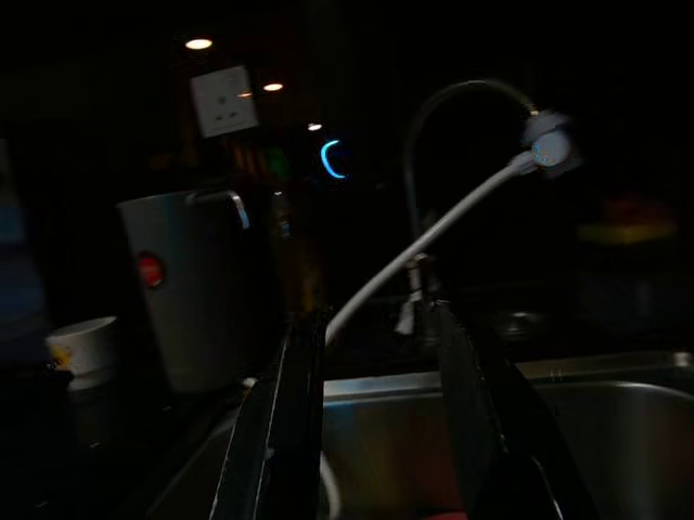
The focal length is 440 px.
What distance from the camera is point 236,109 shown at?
62.0 centimetres

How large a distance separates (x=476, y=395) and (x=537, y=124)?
0.401 metres

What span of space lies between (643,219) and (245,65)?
53.5 centimetres

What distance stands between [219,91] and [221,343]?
1.156 ft

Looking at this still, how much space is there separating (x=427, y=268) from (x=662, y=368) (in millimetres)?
264

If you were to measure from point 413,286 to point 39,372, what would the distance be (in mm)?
535

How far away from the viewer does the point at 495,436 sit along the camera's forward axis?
0.066 m

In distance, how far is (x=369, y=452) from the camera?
0.511 metres

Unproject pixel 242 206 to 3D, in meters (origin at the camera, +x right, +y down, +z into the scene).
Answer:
(-0.102, -0.042, 0.422)

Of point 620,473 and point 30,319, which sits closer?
point 620,473

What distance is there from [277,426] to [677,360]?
0.538 m

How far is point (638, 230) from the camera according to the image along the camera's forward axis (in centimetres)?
47.7

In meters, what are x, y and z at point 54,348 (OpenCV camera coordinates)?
(-0.403, 0.137, 0.593)

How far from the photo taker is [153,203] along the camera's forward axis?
490 mm

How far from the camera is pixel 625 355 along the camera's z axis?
479mm

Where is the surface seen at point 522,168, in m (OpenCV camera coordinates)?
(0.162, -0.075, 0.406)

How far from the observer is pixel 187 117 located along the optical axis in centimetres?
63.4

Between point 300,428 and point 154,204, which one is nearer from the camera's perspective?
point 300,428

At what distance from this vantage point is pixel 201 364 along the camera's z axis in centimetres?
52.6

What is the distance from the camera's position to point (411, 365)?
1.749 feet

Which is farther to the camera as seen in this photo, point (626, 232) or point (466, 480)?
point (626, 232)

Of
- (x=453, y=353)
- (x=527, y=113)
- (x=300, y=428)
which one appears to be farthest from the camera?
(x=527, y=113)

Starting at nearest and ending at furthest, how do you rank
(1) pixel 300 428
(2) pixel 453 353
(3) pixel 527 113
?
(1) pixel 300 428 → (2) pixel 453 353 → (3) pixel 527 113
